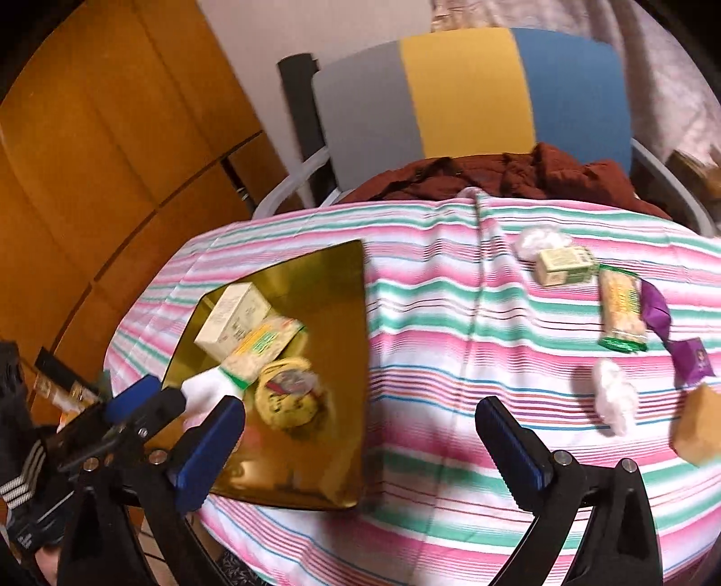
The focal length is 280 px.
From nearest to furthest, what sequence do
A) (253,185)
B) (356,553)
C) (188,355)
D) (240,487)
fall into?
(356,553)
(240,487)
(188,355)
(253,185)

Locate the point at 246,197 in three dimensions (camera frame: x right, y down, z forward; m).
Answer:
(-0.551, -0.579, 1.187)

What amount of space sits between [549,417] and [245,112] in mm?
1616

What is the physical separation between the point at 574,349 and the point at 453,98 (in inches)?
32.06

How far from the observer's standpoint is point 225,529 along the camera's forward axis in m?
0.19

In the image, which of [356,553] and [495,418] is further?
[356,553]

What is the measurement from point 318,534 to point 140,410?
0.17 meters

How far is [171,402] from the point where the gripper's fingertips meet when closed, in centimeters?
11.6

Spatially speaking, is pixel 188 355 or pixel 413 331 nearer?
pixel 413 331

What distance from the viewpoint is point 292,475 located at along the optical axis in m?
0.22

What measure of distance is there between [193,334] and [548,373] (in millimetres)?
435

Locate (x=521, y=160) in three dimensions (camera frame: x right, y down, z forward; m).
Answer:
(0.441, -0.425, 0.575)

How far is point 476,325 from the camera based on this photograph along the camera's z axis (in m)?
0.25

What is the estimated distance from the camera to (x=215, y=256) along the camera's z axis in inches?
23.58

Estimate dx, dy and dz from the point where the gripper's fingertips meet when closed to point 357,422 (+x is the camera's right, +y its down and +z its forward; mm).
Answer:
(-3, 57, 102)

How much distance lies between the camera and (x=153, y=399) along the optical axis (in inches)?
4.96

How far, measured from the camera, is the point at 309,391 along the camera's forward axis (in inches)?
9.11

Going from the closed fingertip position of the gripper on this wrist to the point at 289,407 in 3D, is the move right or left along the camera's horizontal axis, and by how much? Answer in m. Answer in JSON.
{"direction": "left", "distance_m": 0.057}

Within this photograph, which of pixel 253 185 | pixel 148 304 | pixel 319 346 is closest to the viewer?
pixel 319 346

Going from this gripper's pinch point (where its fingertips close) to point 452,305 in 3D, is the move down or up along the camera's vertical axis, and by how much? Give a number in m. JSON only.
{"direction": "up", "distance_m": 0.047}

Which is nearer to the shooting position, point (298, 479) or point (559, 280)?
point (298, 479)

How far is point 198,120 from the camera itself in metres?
0.84

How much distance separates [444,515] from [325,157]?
43.36 inches

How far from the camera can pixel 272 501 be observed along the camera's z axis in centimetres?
20.2

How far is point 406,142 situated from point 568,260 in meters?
0.78

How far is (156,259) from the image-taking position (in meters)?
0.82

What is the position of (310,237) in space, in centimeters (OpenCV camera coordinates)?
(-8.4, -13.6, 46.5)
